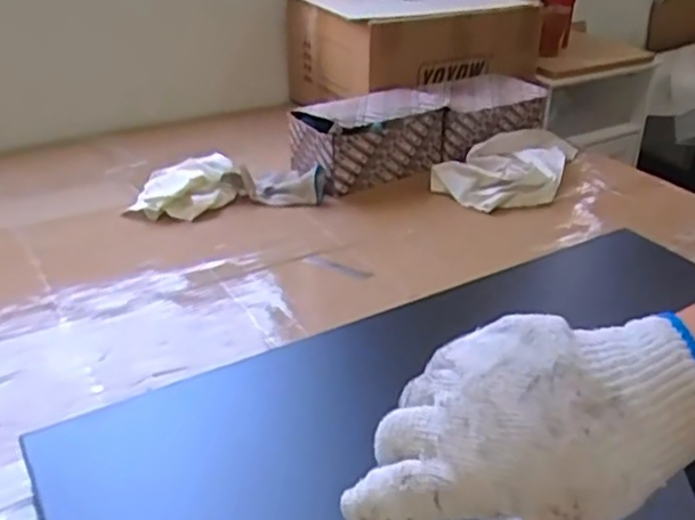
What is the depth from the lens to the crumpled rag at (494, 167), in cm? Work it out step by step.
Edge pixels: (429, 177), (574, 157)
Physical span across the view ≈ 25.9 cm
Apparent span = √((574 − 429)² + (177 − 157)²) = 146 px
Focal length ≈ 730 px
Depth = focal length × physical span ÷ apparent span = 730 × 25.9 ÷ 146 = 129.5 cm
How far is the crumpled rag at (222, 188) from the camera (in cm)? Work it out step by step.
Edge pixels: (127, 209), (324, 183)
Physical span across the view ≈ 31.8 cm
Apparent span = √((324 − 127)² + (209 − 183)²) = 199 px
Depth = focal length × physical span ÷ apparent span = 730 × 31.8 ÷ 199 = 116.7 cm
